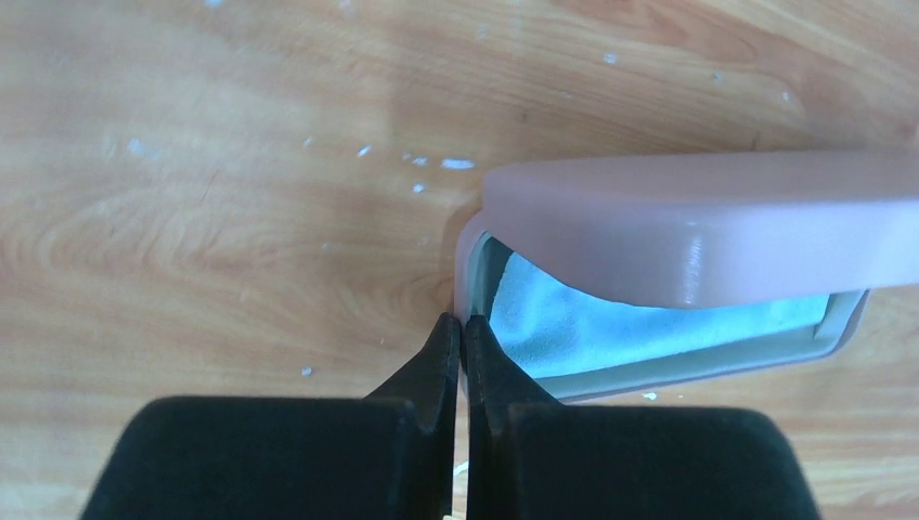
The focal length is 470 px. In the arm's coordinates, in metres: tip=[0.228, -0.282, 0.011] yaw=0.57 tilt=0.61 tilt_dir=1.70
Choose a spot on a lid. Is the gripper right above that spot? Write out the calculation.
Lid: at (684, 232)
Where the gripper would land: (462, 317)
Gap right in the picture ~ 0.019 m
Gap up in the picture ~ 0.046 m
Picture right, in the arm's axes = (cos(yaw), sin(yaw)) = (cos(0.57), sin(0.57)) = (0.842, 0.540)
Picture up, in the arm's axes = (-sin(yaw), cos(yaw)) = (-0.540, 0.842)
Move = gap right * picture right + gap up * picture up = 0.019 * (0.842, 0.540) + 0.046 * (-0.540, 0.842) = (-0.009, 0.049) m
Goal = tip + move = (0.228, -0.282) + (-0.009, 0.049) = (0.219, -0.233) m
Distance to move = sqrt((-0.009)**2 + 0.049**2) = 0.050 m
Lined up (within 0.02 m)? 0.050 >= 0.02, so no
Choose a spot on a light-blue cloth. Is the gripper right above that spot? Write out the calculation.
Light-blue cloth: at (569, 333)
Where the gripper would land: (462, 317)
Gap right in the picture ~ 0.038 m
Gap up in the picture ~ -0.008 m
Picture right, in the arm's axes = (cos(yaw), sin(yaw)) = (cos(0.57), sin(0.57)) = (0.842, 0.540)
Picture up, in the arm's axes = (-sin(yaw), cos(yaw)) = (-0.540, 0.842)
Move = gap right * picture right + gap up * picture up = 0.038 * (0.842, 0.540) + (-0.008) * (-0.540, 0.842) = (0.036, 0.014) m
Goal = tip + move = (0.228, -0.282) + (0.036, 0.014) = (0.264, -0.268) m
Distance to move = sqrt(0.036**2 + 0.014**2) = 0.039 m
Lined up (within 0.02 m)? 0.039 >= 0.02, so no
